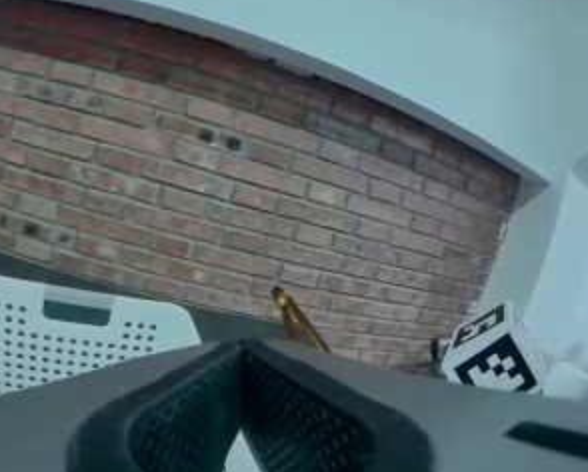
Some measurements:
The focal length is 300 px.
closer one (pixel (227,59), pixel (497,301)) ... Pixel (227,59)
